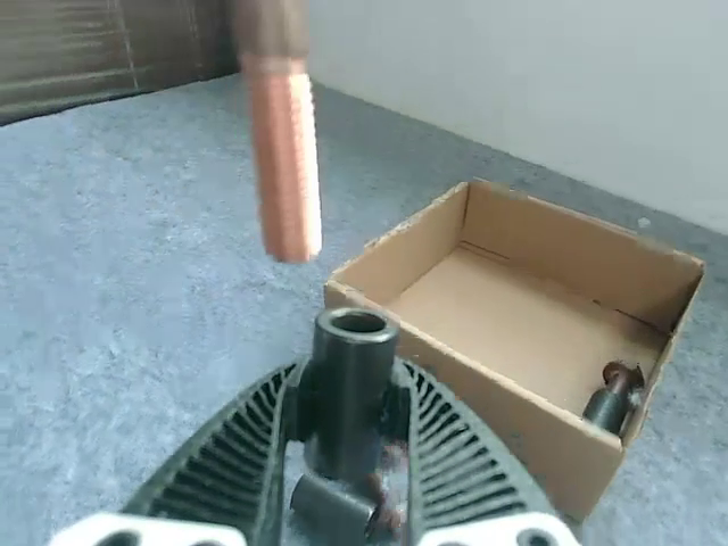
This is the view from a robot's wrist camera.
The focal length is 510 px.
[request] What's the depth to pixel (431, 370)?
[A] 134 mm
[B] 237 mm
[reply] B
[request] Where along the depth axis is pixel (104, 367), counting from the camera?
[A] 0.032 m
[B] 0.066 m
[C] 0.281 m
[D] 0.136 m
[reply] C
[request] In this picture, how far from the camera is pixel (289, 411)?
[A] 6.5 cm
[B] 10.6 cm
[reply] B
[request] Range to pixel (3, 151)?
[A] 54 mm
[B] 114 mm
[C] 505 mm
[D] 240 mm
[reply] C
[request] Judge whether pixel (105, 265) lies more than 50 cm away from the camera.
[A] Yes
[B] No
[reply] B
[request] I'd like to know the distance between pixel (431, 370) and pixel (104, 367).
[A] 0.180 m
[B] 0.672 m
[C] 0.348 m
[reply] A
